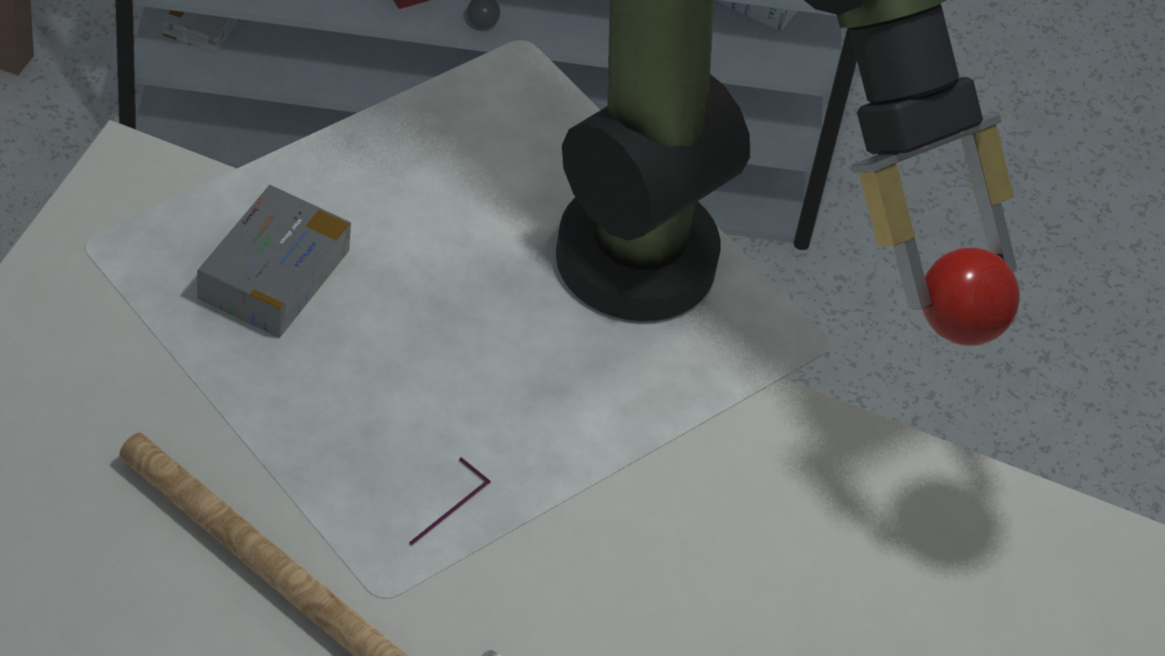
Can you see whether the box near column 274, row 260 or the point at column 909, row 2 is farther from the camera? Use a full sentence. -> Depth comparison of the box near column 274, row 260 and the point at column 909, row 2: the farther is the box near column 274, row 260.
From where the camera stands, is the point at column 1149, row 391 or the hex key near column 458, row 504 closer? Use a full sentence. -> Between the point at column 1149, row 391 and the hex key near column 458, row 504, the lens is nearest to the hex key near column 458, row 504.
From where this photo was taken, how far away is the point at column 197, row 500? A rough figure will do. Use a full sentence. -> Along the camera's viewing axis, the point at column 197, row 500 is 2.0m out.
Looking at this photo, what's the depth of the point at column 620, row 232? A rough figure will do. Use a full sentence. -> In camera coordinates, the point at column 620, row 232 has a depth of 2.1m.
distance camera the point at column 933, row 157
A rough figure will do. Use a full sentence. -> The depth of the point at column 933, row 157 is 3.6m.
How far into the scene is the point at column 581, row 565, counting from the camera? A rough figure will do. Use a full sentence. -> Judging by eye, the point at column 581, row 565 is 2.1m from the camera.
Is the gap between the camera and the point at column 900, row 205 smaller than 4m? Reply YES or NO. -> YES
